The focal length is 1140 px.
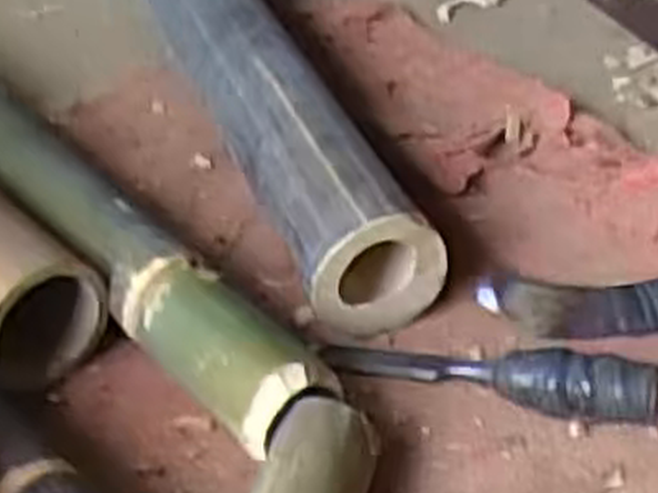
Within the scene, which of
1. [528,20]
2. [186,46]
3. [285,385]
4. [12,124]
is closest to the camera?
[285,385]

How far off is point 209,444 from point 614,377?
0.22 m

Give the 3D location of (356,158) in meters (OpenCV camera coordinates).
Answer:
(0.016, -0.052, 0.679)

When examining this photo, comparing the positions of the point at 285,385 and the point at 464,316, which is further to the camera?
the point at 464,316

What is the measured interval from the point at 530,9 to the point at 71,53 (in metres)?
0.40

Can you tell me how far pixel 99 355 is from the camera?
2.166 ft

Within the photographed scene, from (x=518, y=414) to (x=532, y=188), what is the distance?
0.646 feet

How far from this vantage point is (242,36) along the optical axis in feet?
2.63

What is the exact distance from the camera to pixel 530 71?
0.89 meters

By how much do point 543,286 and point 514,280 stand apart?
19mm

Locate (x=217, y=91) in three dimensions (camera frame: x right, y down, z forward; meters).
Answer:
(-0.076, -0.107, 0.786)

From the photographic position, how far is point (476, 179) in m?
0.77

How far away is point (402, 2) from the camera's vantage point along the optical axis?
1006 mm

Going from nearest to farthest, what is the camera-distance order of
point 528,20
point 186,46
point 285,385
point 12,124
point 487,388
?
point 285,385, point 487,388, point 12,124, point 186,46, point 528,20

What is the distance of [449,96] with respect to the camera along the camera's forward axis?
872 mm

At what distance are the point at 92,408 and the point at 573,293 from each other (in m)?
0.29

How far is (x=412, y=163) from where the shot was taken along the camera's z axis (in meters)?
0.78

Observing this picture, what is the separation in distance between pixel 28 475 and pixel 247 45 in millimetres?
368

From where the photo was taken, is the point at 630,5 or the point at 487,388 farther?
the point at 630,5

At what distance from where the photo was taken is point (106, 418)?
631 mm

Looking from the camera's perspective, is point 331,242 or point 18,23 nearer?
point 331,242

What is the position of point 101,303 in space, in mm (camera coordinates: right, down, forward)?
(-129, 32, 649)

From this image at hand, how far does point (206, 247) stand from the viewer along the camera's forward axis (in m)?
0.74
